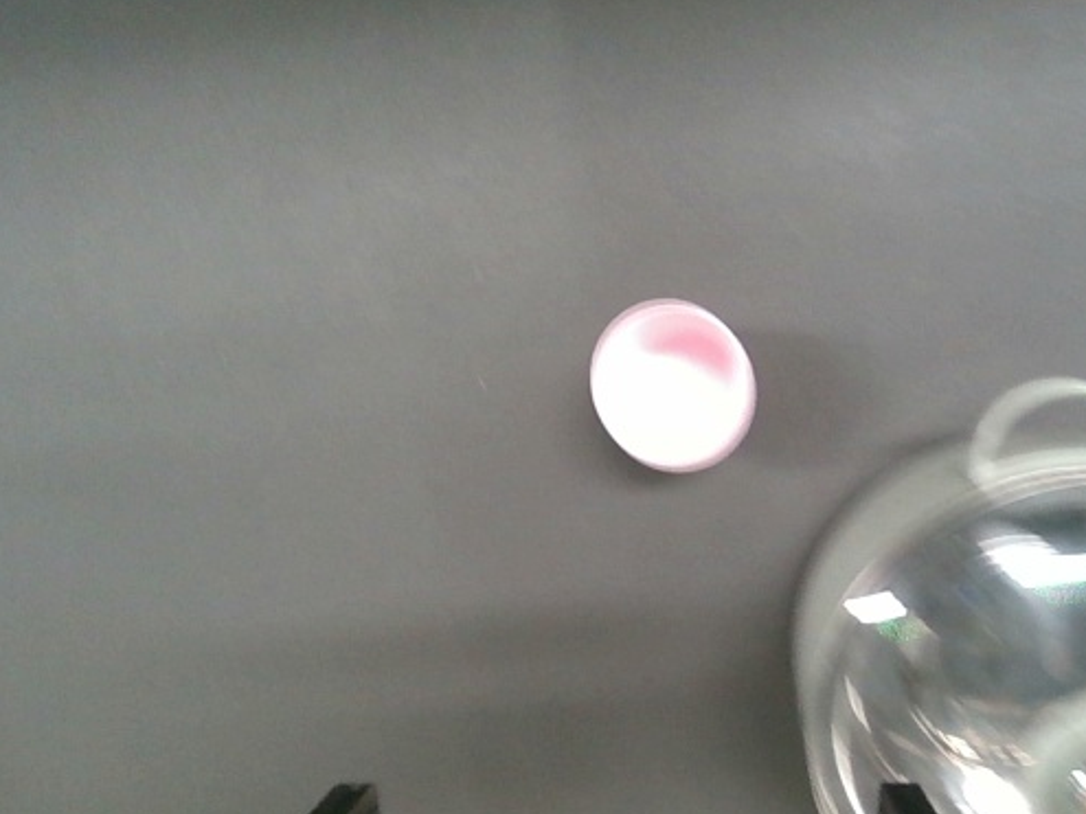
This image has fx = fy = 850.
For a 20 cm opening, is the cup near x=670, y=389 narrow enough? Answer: yes
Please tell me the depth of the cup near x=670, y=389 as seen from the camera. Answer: 46.0 cm
